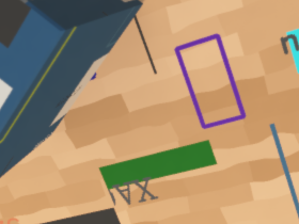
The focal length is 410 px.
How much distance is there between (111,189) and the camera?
0.23m

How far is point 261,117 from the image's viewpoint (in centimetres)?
19.3

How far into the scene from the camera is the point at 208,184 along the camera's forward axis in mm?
211

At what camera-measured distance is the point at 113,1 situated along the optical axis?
16.0cm

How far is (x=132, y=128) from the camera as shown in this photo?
0.21 meters

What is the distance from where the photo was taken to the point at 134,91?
8.01 inches

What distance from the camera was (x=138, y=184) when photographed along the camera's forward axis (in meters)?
0.22
